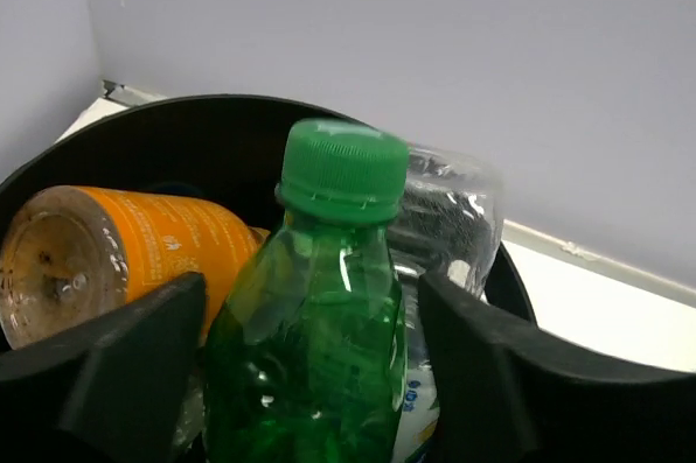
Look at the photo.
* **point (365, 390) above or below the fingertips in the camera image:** below
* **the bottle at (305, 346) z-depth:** 12.2 centimetres
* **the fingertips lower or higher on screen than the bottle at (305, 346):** higher
